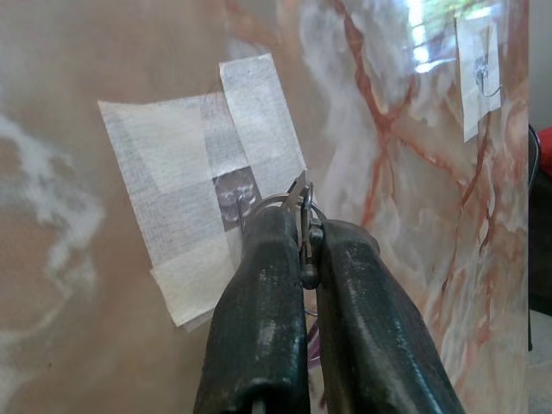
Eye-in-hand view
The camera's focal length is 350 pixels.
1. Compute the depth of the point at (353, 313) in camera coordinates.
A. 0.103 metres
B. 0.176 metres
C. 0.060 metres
C. 0.060 metres
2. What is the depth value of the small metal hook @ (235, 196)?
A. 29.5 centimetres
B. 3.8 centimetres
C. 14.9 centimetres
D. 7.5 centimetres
C. 14.9 centimetres
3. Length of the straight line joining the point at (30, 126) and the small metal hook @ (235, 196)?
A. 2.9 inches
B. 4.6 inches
A. 2.9 inches
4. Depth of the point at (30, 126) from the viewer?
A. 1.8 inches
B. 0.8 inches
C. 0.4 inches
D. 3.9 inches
D. 3.9 inches
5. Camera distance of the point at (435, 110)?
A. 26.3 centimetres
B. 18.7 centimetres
A. 26.3 centimetres
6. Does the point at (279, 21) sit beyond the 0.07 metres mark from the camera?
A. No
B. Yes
B. Yes
